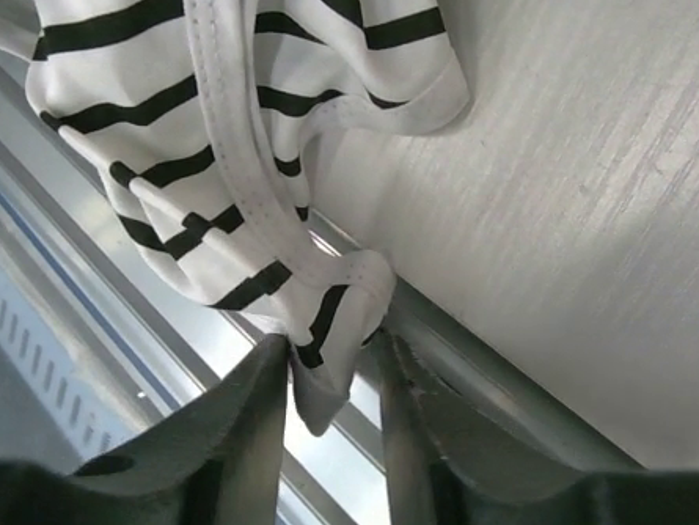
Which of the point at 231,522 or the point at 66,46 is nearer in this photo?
the point at 231,522

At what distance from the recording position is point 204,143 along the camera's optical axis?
0.452 feet

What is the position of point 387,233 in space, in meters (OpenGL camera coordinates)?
(0.010, 0.007, -0.157)

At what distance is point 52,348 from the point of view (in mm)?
263

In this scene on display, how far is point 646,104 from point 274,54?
0.08 metres

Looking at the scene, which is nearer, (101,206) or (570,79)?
(570,79)

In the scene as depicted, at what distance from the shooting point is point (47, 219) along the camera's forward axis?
0.25m

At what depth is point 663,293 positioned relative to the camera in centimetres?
12.0

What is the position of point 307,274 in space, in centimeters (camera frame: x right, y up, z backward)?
(-1.0, -0.3, -14.6)

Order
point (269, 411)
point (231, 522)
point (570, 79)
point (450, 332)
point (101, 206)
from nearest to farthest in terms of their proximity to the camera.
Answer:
point (231, 522)
point (269, 411)
point (570, 79)
point (450, 332)
point (101, 206)

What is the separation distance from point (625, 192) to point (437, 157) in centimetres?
4.3

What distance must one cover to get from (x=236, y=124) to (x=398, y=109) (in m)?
0.04

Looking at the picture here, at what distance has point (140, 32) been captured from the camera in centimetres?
12.3

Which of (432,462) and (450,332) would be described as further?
(450,332)

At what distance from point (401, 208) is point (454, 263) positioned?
0.77 inches

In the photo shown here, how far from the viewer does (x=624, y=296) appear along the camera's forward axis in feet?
0.41

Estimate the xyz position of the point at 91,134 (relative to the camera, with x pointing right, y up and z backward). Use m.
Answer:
(-0.057, 0.028, -0.134)

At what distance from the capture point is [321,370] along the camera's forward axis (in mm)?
142

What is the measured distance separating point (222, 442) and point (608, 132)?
0.09 m

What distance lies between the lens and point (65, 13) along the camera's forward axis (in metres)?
0.12

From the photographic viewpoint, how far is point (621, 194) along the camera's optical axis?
0.401 ft

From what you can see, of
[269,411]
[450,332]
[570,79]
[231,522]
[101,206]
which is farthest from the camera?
[101,206]

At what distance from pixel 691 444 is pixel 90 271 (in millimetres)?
208
